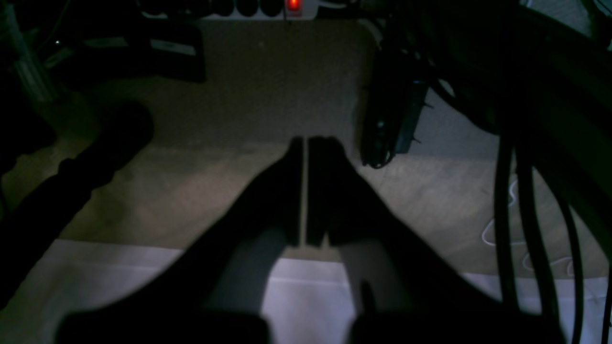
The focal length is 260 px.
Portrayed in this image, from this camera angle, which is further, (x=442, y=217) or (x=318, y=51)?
(x=442, y=217)

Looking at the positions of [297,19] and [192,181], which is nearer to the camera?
[297,19]

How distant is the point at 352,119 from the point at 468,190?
379 mm

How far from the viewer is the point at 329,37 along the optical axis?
47.3cm

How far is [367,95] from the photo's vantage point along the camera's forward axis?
53.6 cm

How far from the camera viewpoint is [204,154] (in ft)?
2.176

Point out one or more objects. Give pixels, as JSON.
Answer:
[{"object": "small red light", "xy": [293, 5]}]

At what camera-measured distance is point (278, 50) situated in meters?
0.493

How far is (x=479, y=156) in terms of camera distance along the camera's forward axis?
612 mm

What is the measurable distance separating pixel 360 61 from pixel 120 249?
0.900 meters

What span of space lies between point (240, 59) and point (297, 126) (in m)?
0.179

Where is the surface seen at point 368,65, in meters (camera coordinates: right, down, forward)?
(0.109, -0.210, 0.497)

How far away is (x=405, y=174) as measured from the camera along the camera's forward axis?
66.9 cm

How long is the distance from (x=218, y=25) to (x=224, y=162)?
12.76 inches

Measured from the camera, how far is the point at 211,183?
0.728 m

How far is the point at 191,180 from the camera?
72.8 cm

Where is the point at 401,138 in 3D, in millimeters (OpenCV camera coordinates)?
(196, -78, 566)
